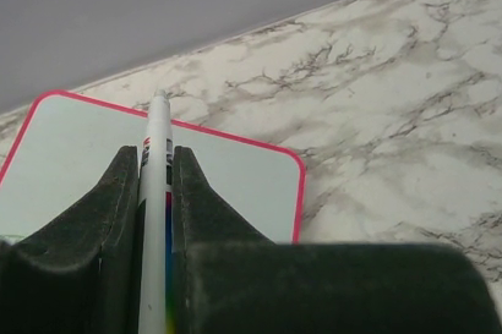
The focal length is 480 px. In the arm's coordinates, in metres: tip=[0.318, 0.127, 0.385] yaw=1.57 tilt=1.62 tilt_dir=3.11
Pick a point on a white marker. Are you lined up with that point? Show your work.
White marker: at (158, 148)
Spot straight below the gripper: (159, 160)
Offset right in the image ≈ 0.002 m
Offset up in the image ≈ 0.000 m
Image right, in the arm's axes = (cos(yaw), sin(yaw)) = (cos(1.57), sin(1.57)) = (0.001, 1.000)
Image up, in the arm's axes = (-sin(yaw), cos(yaw)) = (-1.000, 0.001)
Move = offset right × image right + offset up × image up = 0.002 × (0.001, 1.000) + 0.000 × (-1.000, 0.001) = (0.000, 0.002) m
Target = tip + move = (0.318, 0.127) + (0.000, 0.002) = (0.318, 0.129) m
Distance to move = √(0.000² + 0.002²) = 0.002 m
Lined up (within 0.02 m)? 0.002 < 0.02, so yes
